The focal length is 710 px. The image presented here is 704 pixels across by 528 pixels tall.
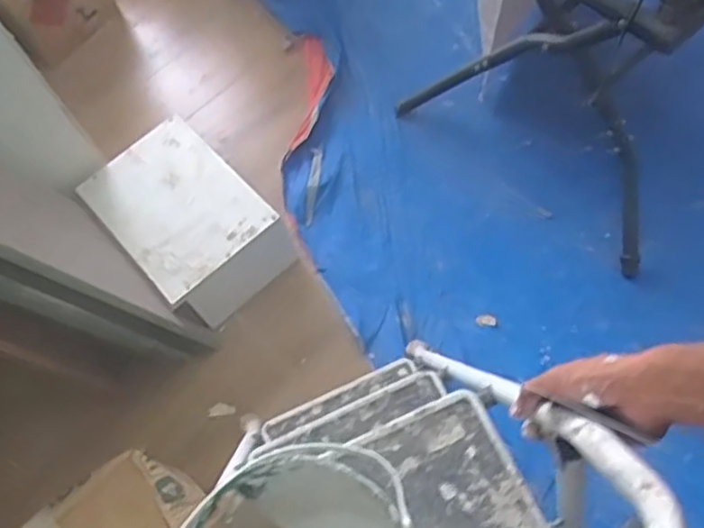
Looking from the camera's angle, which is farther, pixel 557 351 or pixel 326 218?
pixel 326 218

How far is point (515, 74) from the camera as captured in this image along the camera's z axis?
1689mm

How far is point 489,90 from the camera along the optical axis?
176.7 centimetres

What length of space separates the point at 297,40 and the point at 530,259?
2.983ft

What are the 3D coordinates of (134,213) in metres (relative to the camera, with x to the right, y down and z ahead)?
(-0.476, -0.112, 1.558)

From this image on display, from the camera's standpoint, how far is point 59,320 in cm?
124.3

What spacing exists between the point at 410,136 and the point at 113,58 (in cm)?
95.0

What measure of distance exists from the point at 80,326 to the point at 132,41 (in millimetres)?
1195

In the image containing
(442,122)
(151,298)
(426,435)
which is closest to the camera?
(426,435)

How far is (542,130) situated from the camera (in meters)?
1.701

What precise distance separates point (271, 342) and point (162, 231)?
0.339 m

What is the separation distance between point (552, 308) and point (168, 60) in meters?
1.343

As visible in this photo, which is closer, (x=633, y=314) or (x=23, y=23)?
(x=633, y=314)

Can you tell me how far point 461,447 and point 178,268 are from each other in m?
0.897

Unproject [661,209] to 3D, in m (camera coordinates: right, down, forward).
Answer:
(0.679, -0.120, 1.561)

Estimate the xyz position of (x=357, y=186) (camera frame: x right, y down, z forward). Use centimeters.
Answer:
(1.3, -19.0, 172.8)

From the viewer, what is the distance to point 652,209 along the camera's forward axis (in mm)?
1561

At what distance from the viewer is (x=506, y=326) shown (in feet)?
5.051

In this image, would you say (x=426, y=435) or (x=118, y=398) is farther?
(x=118, y=398)

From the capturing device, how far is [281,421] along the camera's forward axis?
1274 mm

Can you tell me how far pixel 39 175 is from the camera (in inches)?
57.23

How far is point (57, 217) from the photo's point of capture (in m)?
1.459

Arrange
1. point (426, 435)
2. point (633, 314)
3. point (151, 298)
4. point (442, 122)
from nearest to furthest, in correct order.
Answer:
1. point (426, 435)
2. point (151, 298)
3. point (633, 314)
4. point (442, 122)
